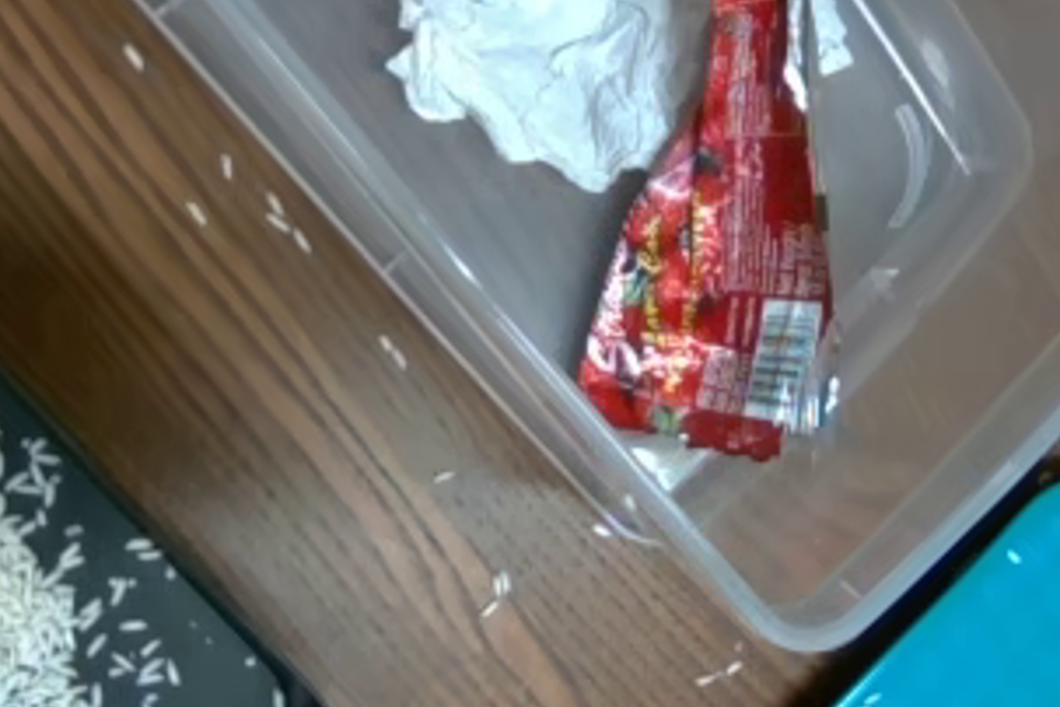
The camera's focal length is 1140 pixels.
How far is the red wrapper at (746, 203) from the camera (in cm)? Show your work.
Actual size ~ 4.8 cm
Edge pixels: (653, 175), (824, 228)
Apparent size = sqrt((824 - 653)**2 + (228 - 175)**2) = 179 px
Depth = focal length * actual size / apparent size = 1140 * 4.8 / 179 = 30.6 cm
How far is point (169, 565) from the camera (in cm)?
29.2
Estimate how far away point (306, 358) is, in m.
0.303
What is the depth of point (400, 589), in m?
0.317
